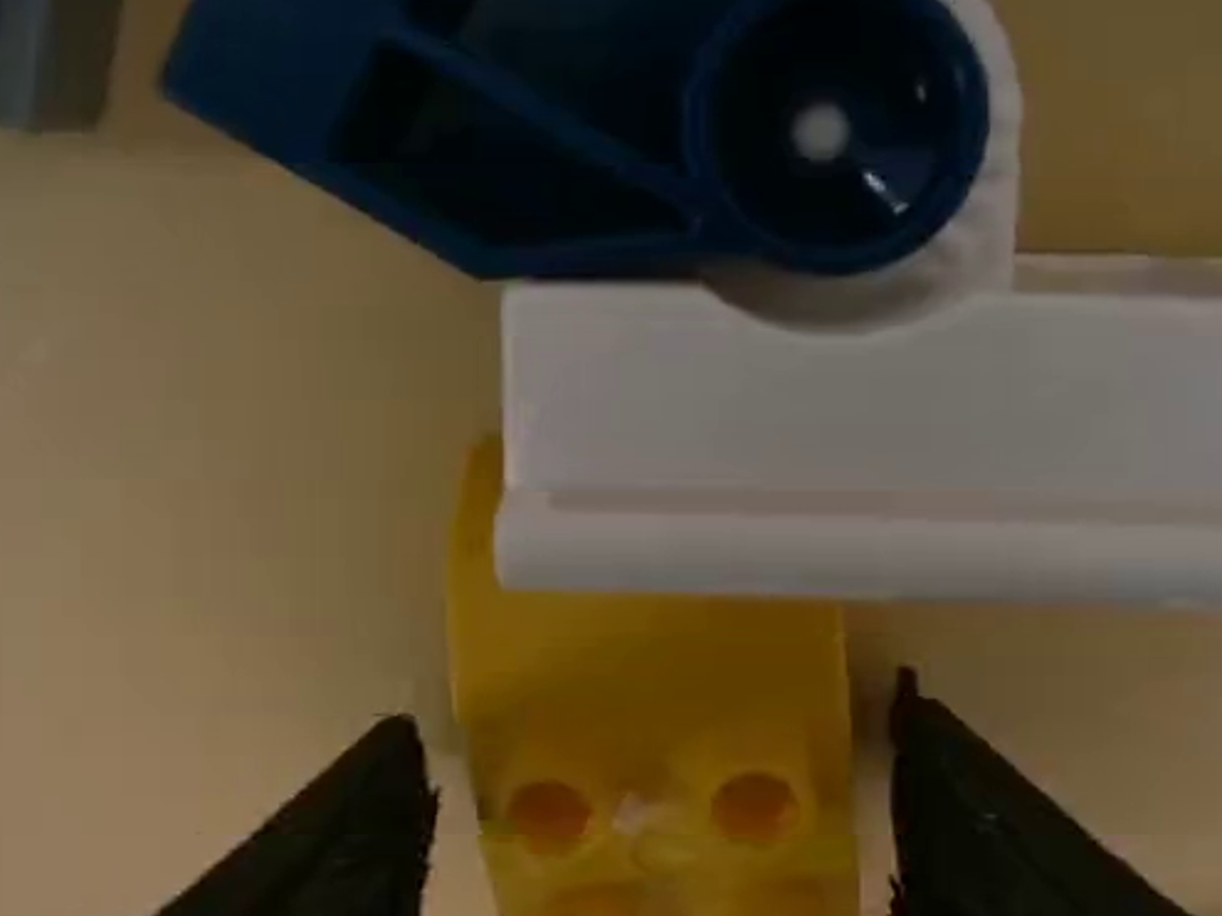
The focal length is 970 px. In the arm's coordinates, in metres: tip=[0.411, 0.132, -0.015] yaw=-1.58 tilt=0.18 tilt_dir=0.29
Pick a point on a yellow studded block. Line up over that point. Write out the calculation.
Yellow studded block: pixel (660, 756)
Going straight down, the gripper lands at: (660, 759)
Error right in the image ≈ 0.001 m
Error up in the image ≈ 0.011 m
Image right, in the arm's axes = (cos(yaw), sin(yaw)) = (cos(-1.58), sin(-1.58)) = (-0.009, -1.000)
Image up, in the arm's axes = (-sin(yaw), cos(yaw)) = (1.000, -0.009)
Move = error right × image right + error up × image up = 0.001 × (-0.009, -1.000) + 0.011 × (1.000, -0.009) = (0.011, -0.001) m
Target = tip + move = (0.411, 0.132) + (0.011, -0.001) = (0.422, 0.131) m
Distance to move = √(0.011² + (-0.001)²) = 0.011 m
Lined up already (within 0.02 m)? 0.011 < 0.02, so yes
